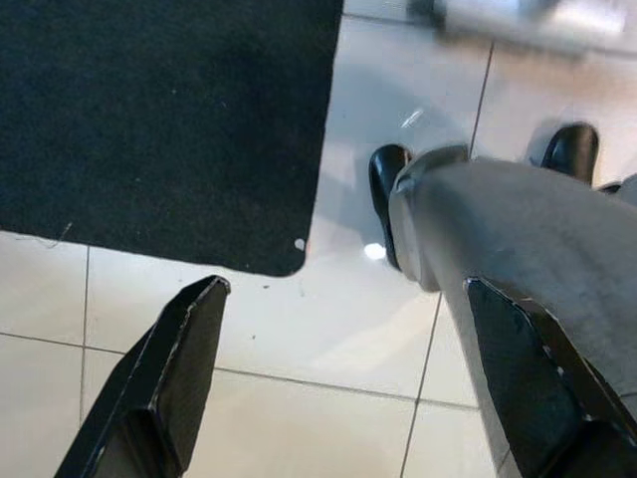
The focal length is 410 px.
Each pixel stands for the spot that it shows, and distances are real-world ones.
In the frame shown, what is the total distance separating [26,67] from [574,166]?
792 mm

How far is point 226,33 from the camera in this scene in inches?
22.70

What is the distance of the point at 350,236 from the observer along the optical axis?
63.0 centimetres

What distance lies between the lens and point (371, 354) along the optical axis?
2.190ft

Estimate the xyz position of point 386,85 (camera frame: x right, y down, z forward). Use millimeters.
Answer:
(95, -217, 593)

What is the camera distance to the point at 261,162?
0.61 metres

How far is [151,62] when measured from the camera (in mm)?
579

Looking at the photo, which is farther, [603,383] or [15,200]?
[15,200]

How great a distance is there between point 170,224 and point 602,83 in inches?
26.45

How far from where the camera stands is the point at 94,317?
65.8 centimetres

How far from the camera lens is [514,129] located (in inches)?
23.57

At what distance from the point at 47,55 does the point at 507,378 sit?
71.2 centimetres

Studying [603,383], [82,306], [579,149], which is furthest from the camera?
[82,306]

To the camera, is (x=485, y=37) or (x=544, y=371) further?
(x=485, y=37)

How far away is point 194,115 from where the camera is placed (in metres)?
0.59

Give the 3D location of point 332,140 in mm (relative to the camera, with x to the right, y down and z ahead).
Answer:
(16, -138, 603)

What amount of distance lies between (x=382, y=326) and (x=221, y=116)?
0.41m

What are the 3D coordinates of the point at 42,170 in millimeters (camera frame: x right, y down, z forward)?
(-417, -93, 601)

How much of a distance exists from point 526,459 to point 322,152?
55.3 centimetres

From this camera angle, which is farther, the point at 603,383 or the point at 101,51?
the point at 101,51

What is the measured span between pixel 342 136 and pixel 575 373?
55.8cm

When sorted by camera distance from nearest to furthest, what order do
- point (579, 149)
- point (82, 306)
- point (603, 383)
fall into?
point (603, 383), point (579, 149), point (82, 306)

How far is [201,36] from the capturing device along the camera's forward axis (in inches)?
22.64
